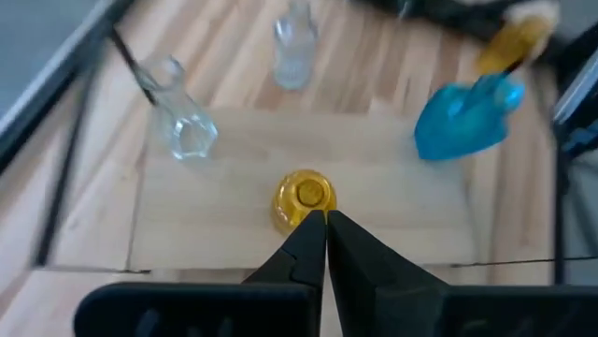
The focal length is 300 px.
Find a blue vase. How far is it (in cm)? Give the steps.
Location: (462, 123)
Opposite edges: (415, 129), (519, 105)
Size in the image = sqrt((519 - 415)^2 + (129 - 105)^2) = 107 px
Actual size: about 11.9 cm
Depth = focal length * actual size / size in the image = 300 * 11.9 / 107 = 33.4 cm
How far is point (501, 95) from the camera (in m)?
0.304
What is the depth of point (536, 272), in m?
0.426
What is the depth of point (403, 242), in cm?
36.7
